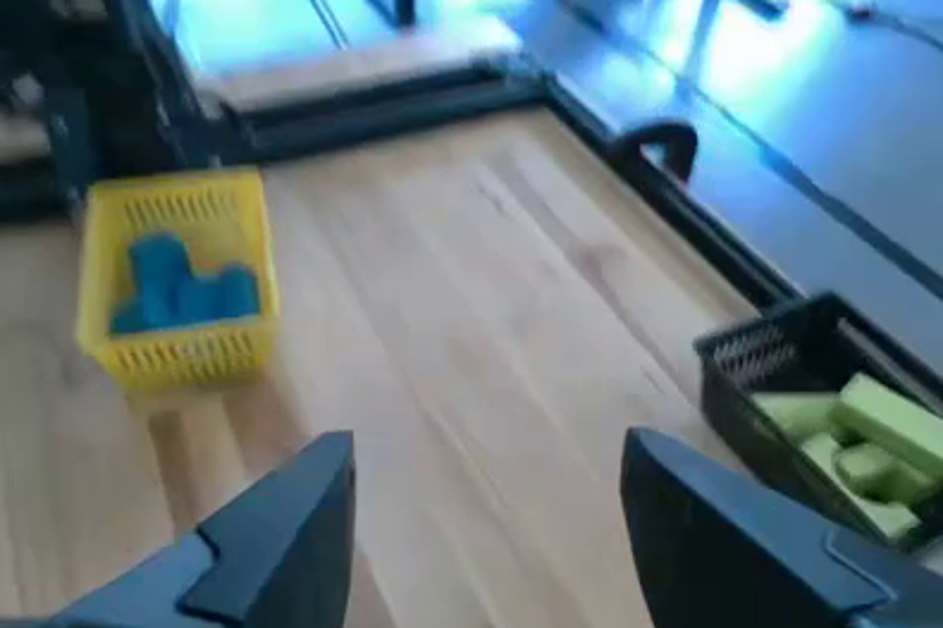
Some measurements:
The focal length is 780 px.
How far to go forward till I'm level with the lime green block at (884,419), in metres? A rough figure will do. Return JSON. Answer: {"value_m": 0.28}
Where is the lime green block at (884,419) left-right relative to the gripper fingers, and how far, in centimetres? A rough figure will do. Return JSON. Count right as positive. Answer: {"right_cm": 24}
